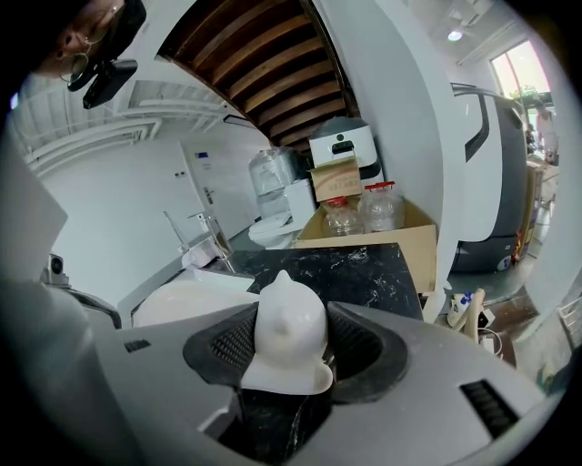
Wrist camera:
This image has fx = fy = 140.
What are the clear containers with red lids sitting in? An open cardboard box
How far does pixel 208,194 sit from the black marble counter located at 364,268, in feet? about 9.5 ft
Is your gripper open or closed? Closed around a white object
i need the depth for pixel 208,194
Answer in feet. about 7.7 ft
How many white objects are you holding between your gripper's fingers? There is one white object between the fingers.
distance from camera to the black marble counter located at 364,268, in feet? about 0.7 ft
